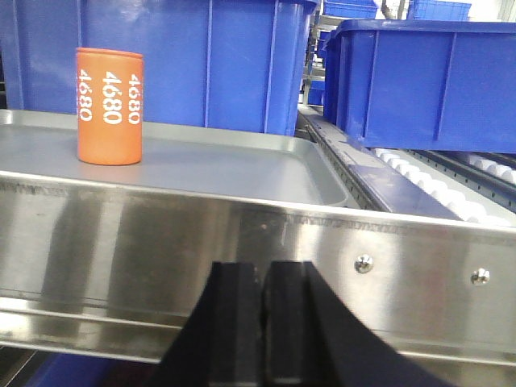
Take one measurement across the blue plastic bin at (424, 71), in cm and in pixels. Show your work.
True span: about 17.4 cm
Opposite edges: (423, 149), (425, 20)
Span in the image = sqrt((425 - 423)^2 + (149 - 20)^2) = 129 px
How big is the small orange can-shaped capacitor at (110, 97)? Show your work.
True span: about 8.0 cm
Opposite edges: (110, 50), (110, 164)
Span in the image = 164 - 50 = 114 px
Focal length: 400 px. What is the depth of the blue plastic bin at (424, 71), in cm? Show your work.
Distance from the camera = focal length * true span / span in the image = 400 * 17.4 / 129 = 54.0 cm
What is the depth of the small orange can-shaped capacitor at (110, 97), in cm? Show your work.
Distance from the camera = focal length * true span / span in the image = 400 * 8.0 / 114 = 28.1 cm
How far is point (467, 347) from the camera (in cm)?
20.2
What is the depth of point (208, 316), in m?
0.086
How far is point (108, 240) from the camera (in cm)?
20.1
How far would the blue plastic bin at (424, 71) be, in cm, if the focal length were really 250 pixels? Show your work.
Distance from the camera = focal length * true span / span in the image = 250 * 17.4 / 129 = 33.7 cm
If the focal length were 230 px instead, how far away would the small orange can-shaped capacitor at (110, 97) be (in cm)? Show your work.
Distance from the camera = focal length * true span / span in the image = 230 * 8.0 / 114 = 16.1 cm
